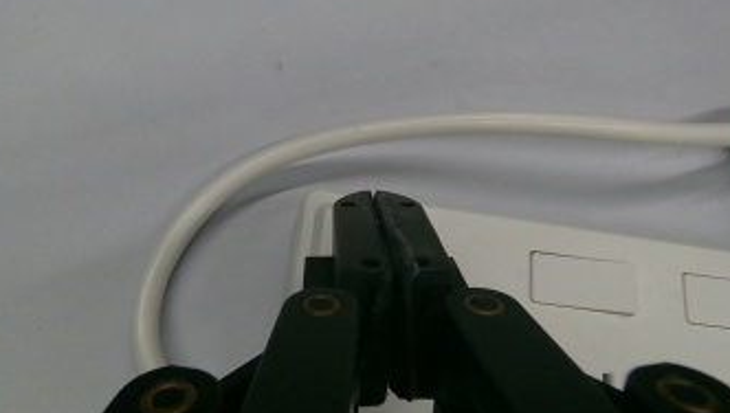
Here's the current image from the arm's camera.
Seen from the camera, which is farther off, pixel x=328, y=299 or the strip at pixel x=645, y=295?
The strip at pixel x=645, y=295.

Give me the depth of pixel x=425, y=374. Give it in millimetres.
81mm.

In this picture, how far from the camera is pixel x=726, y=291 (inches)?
5.3in.

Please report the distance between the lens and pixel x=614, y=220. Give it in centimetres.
16.4cm.

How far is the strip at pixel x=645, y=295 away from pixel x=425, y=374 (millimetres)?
82mm.

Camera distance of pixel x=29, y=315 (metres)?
0.126m.

